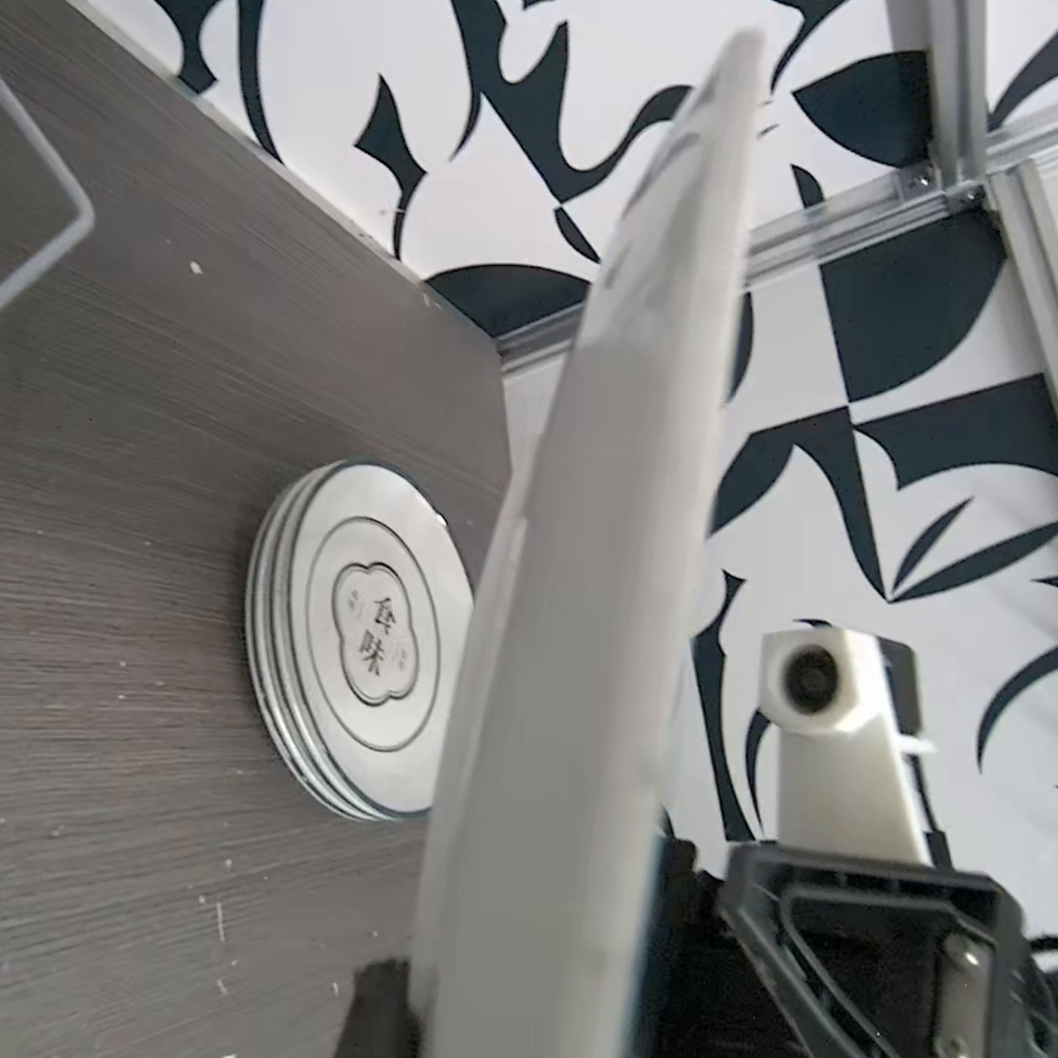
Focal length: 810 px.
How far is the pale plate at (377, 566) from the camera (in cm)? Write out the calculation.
Actual span ≈ 19.2 cm
Edges: (341, 772), (402, 476)
Apparent span = √((402 − 341)² + (772 − 476)²) = 302 px
Depth = focal length × actual span / apparent span = 810 × 19.2 / 302 = 51.5 cm
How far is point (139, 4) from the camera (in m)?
0.482
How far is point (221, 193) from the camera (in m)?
0.500
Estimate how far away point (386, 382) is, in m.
0.629
